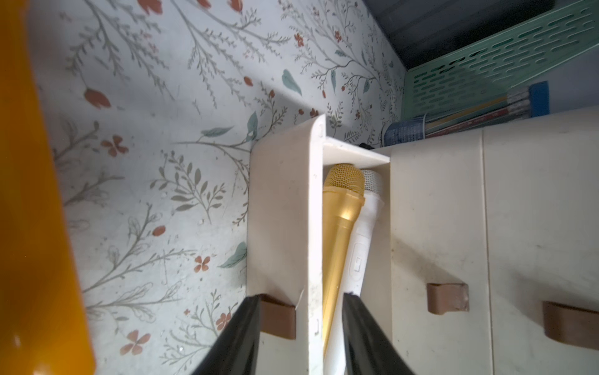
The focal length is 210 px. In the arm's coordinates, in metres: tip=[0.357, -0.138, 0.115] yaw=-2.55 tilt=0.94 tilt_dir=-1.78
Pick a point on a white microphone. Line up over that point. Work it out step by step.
White microphone: at (363, 233)
Where the gripper would land: (211, 268)
Error right in the picture ≈ 0.150 m
Error up in the picture ≈ 0.019 m
Picture right, in the arm's axes = (cos(yaw), sin(yaw)) = (cos(-2.55), sin(-2.55)) = (-0.830, -0.558)
Picture up, in the arm's axes = (-sin(yaw), cos(yaw)) = (0.558, -0.830)
Move = error right × picture right + error up × picture up = 0.150 × (-0.830, -0.558) + 0.019 × (0.558, -0.830) = (-0.114, -0.099) m
Target = tip + move = (0.357, -0.138) + (-0.114, -0.099) = (0.243, -0.237) m
Length of the move = √((-0.114)² + (-0.099)²) = 0.151 m
Already lined up (within 0.02 m)? 0.151 ≥ 0.02, so no
